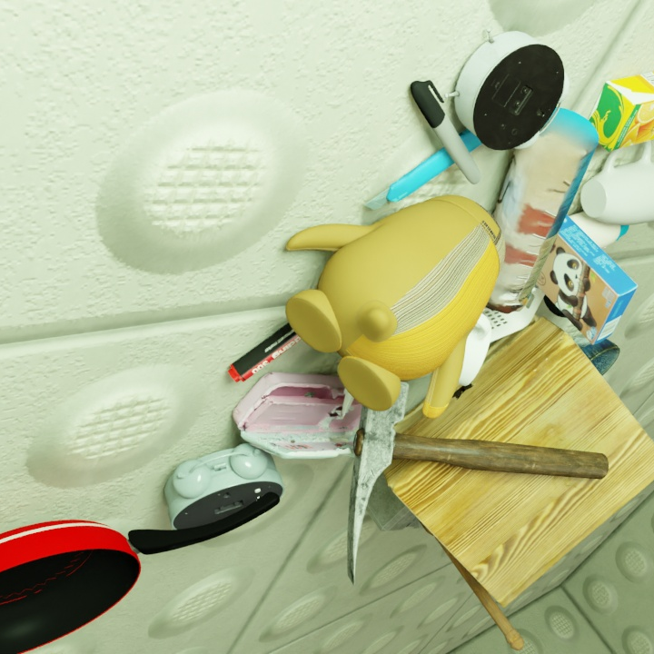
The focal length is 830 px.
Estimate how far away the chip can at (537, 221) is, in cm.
86.0
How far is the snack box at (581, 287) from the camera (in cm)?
92.4
